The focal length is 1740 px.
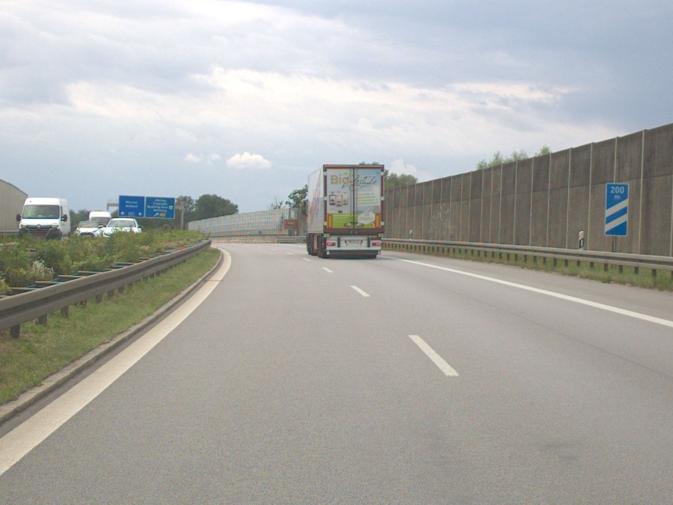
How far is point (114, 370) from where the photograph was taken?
690 inches

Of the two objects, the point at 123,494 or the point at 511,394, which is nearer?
the point at 123,494

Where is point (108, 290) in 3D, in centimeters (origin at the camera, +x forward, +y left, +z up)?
(2288, 299, -49)

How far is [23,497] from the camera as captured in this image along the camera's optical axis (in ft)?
31.3

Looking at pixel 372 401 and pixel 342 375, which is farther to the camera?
pixel 342 375

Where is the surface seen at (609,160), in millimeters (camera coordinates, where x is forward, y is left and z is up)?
(58843, -9224, 3085)

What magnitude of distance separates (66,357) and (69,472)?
6.75 m

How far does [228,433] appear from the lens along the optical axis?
1249cm

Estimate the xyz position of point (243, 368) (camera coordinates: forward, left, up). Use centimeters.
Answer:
(1780, 95, -118)

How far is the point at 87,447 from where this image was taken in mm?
11703

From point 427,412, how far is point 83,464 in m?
3.82

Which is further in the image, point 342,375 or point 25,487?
point 342,375

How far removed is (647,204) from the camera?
1952 inches

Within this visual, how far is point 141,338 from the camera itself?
21.8 meters

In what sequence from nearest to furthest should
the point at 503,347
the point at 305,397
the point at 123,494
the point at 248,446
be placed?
the point at 123,494 → the point at 248,446 → the point at 305,397 → the point at 503,347

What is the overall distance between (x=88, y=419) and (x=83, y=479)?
10.5ft

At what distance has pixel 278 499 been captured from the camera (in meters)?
9.59

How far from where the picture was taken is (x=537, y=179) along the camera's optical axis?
73792mm

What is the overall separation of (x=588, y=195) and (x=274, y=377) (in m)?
46.9

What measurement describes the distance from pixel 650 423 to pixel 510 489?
11.5 ft

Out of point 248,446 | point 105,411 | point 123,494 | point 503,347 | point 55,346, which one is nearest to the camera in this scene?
point 123,494

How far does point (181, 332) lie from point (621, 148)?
3558cm

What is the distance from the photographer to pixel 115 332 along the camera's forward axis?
2132cm
